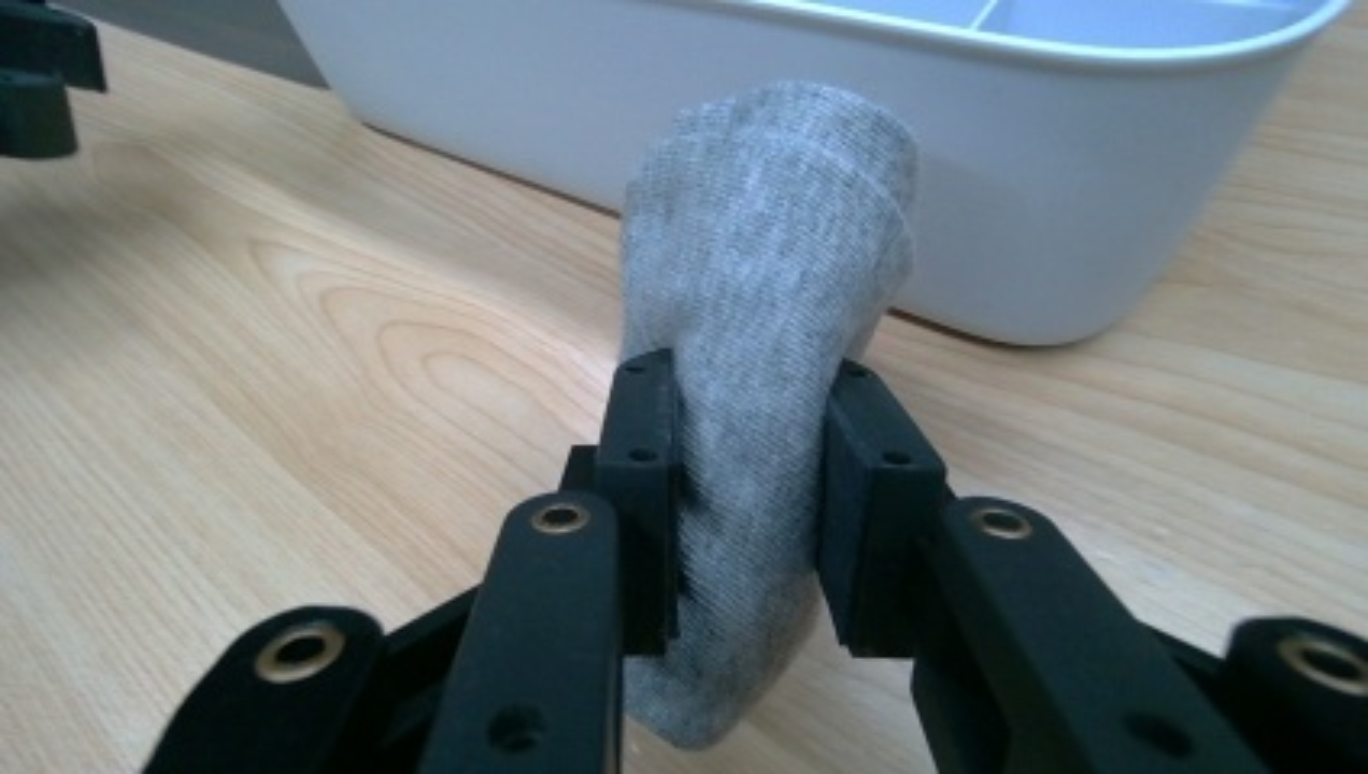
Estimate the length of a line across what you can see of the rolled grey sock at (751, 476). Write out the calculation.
Real size ≈ 7.9 cm
Edges: (735, 723), (777, 86)
Apparent size = √((777 − 735)² + (723 − 86)²) = 638 px
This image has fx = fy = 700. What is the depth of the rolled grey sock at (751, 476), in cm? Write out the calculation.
Distance from the camera = focal length × real size / apparent size = 700 × 7.9 / 638 = 8.7 cm
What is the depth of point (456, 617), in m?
0.067
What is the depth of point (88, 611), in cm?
16.3
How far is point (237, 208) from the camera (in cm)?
25.6
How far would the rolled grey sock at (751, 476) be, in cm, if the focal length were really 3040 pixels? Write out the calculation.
Distance from the camera = focal length × real size / apparent size = 3040 × 7.9 / 638 = 37.6 cm
